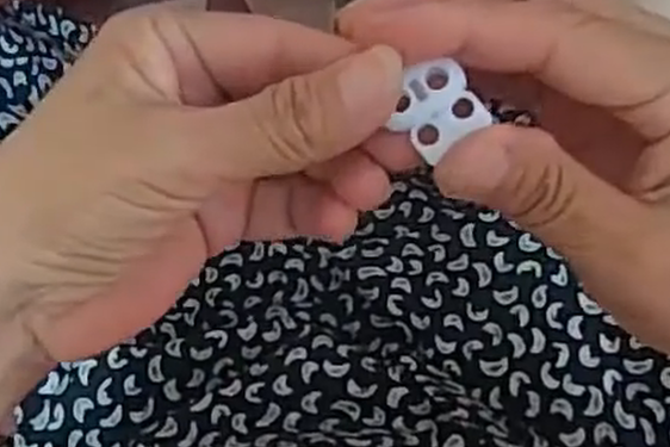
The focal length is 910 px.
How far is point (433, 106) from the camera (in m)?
0.219
